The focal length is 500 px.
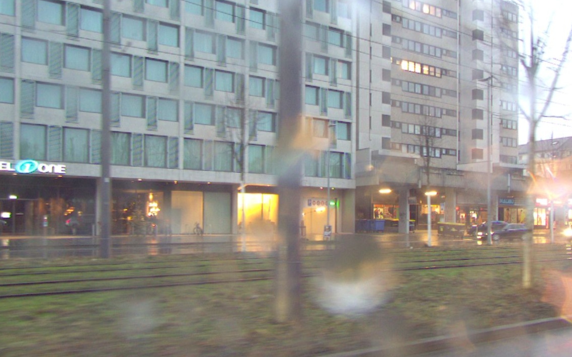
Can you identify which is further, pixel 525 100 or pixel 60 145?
pixel 60 145

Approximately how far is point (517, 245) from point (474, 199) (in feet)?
137

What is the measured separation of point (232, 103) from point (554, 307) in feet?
44.2

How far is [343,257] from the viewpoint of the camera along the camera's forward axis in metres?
14.0

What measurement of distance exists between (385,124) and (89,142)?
3900cm

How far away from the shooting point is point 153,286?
8196 millimetres

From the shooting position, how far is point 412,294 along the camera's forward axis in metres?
7.85

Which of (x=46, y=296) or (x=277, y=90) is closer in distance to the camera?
(x=277, y=90)

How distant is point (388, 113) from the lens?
67317 millimetres

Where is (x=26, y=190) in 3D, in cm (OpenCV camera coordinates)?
(-1851, 83, 3475)

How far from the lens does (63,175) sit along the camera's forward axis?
118ft

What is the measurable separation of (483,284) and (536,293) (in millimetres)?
1177

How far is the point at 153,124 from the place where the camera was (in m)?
37.7

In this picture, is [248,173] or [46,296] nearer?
[46,296]

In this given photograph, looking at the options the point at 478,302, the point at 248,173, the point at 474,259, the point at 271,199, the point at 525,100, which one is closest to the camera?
the point at 271,199

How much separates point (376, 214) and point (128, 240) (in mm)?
32329

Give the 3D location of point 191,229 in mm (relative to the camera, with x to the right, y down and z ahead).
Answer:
(-7949, 4143, 41137)

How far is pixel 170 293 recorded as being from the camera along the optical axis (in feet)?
25.4

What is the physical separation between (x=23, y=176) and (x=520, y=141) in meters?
34.3

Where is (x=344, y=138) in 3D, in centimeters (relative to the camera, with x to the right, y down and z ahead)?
(554, -363, 4778)

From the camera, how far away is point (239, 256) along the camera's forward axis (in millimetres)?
14024

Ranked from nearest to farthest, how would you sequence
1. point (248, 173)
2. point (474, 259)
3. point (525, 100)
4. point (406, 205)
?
point (525, 100) → point (474, 259) → point (248, 173) → point (406, 205)

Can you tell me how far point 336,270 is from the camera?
1076 centimetres
